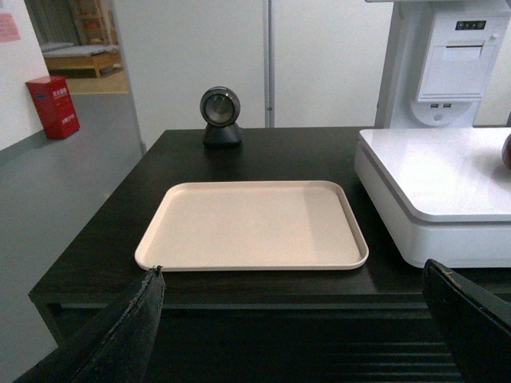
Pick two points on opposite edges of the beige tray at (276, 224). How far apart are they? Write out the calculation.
Actual span ≈ 30.0 cm
Endpoints: (148, 226), (356, 224)
Apparent span = sqrt((356 - 148)^2 + (226 - 224)^2) = 208 px
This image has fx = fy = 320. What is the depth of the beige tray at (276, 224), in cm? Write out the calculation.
Distance from the camera = focal length * actual span / apparent span = 320 * 30.0 / 208 = 46.2 cm
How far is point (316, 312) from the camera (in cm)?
37.2
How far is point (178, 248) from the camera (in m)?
0.436
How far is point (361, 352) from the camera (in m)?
0.396
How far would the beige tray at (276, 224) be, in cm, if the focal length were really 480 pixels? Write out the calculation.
Distance from the camera = focal length * actual span / apparent span = 480 * 30.0 / 208 = 69.2 cm
